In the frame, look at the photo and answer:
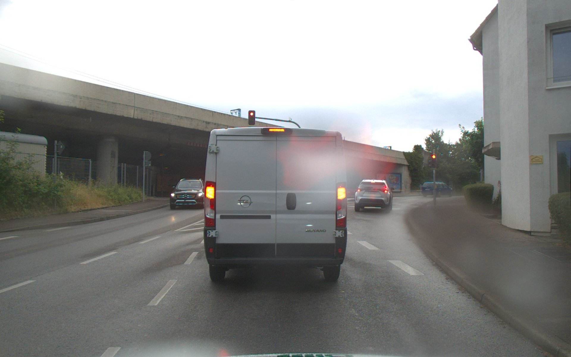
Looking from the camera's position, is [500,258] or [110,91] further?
[110,91]

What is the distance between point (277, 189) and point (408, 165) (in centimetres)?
6911

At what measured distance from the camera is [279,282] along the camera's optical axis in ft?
21.1

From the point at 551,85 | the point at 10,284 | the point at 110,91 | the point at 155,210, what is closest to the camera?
the point at 10,284

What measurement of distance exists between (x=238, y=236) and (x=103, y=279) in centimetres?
250

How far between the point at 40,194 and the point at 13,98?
39.9 feet

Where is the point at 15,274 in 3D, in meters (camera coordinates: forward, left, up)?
(7.86, 4.50, -1.55)

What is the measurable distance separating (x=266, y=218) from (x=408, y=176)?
69.1 meters

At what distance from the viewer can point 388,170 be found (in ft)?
237

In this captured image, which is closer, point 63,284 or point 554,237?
point 63,284

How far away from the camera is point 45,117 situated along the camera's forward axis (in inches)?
1263

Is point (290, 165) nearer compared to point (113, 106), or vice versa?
point (290, 165)

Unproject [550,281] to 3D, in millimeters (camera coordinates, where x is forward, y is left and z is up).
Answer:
(6829, -3708, -1438)

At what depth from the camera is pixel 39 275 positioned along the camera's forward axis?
25.5ft

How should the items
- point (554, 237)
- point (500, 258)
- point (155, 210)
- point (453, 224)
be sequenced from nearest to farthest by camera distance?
point (500, 258) → point (554, 237) → point (453, 224) → point (155, 210)

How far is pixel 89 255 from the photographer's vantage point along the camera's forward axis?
32.8ft

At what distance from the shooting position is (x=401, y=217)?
2033 cm

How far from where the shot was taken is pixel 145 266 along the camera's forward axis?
870cm

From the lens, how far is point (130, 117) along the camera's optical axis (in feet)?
113

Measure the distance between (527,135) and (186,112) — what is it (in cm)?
2988

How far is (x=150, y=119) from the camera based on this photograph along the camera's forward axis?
1411 inches

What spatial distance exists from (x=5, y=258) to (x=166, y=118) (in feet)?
93.0

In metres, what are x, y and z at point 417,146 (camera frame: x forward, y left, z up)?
(74.91, -19.95, 4.36)
